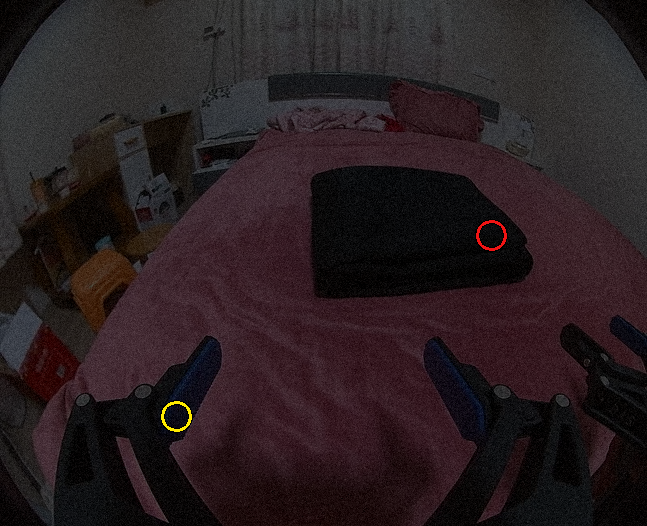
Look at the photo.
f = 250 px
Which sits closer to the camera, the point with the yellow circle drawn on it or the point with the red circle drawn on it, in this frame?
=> point with the yellow circle drawn on it
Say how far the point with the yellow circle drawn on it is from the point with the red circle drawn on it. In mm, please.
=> 323
